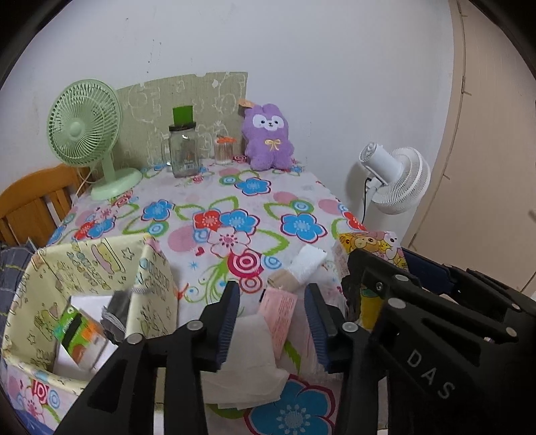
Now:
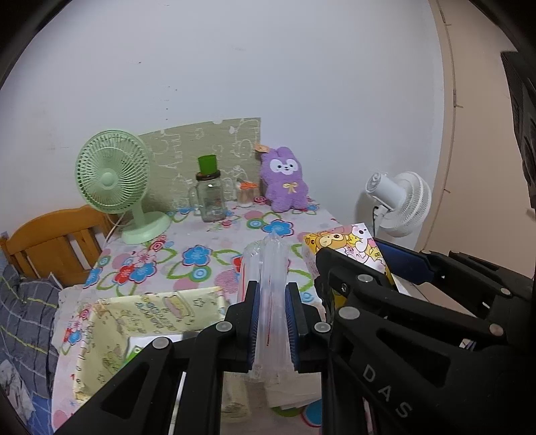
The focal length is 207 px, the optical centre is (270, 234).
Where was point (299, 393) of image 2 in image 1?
[242, 391]
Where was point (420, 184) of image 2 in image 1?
[419, 162]
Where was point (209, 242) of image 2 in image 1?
[175, 196]
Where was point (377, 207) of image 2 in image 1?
[370, 179]
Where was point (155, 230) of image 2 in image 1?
[123, 185]
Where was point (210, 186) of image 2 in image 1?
[184, 138]
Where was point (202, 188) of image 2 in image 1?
[175, 140]
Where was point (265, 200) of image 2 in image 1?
[245, 159]
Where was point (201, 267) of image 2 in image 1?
[158, 222]
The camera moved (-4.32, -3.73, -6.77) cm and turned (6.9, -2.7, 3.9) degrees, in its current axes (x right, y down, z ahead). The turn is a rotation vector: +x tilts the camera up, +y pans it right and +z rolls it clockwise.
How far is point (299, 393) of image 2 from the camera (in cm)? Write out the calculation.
Same point in image 1: (242, 391)
Lens distortion: too large to triangulate
Depth ≈ 18.9 cm
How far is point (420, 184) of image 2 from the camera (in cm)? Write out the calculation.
Same point in image 1: (419, 162)
Lens distortion: too large to triangulate
Depth ≈ 62.4 cm
